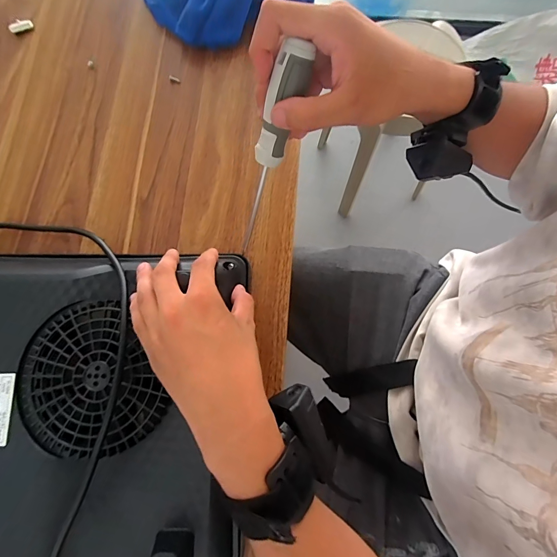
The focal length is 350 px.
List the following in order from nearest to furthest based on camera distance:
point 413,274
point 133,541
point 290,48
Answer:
point 290,48
point 133,541
point 413,274

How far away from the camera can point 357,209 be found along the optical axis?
3.696 ft

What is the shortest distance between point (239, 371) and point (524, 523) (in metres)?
0.204

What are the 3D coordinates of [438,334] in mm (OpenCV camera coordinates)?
(165, 56, 358)

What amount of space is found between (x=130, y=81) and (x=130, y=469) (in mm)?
419

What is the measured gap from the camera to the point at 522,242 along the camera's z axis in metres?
0.341

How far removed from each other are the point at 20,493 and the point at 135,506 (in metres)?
0.088

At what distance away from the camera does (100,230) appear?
38.3 cm

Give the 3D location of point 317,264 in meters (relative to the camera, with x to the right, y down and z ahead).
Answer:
(0.060, -0.022, 0.523)

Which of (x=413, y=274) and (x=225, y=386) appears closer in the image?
(x=225, y=386)

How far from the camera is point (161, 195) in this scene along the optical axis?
0.388 metres

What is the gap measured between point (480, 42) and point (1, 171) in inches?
57.66

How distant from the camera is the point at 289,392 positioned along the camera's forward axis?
291 mm

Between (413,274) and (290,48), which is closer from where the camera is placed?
(290,48)

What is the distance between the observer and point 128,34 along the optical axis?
0.444m

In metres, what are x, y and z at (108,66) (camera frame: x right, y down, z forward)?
(-0.211, -0.266, 0.430)

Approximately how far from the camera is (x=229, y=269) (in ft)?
1.105

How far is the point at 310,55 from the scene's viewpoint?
8.48 inches

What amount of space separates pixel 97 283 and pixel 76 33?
35.1cm

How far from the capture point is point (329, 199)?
1.115 m

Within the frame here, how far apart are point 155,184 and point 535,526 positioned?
1.394 feet

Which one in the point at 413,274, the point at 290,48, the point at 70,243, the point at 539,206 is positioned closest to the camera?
the point at 290,48

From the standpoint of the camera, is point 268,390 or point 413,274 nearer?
point 268,390
